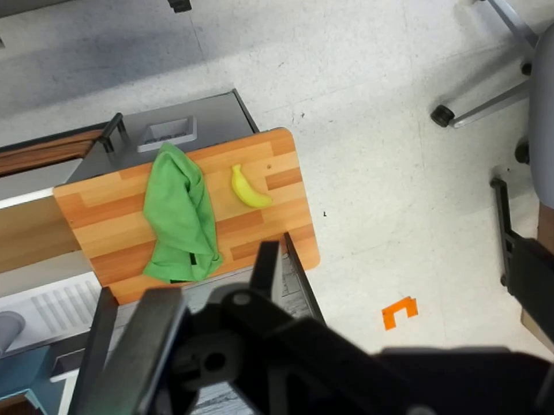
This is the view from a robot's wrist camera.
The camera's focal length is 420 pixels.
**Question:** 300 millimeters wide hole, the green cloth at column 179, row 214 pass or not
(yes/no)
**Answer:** yes

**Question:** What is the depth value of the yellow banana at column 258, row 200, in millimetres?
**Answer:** 728

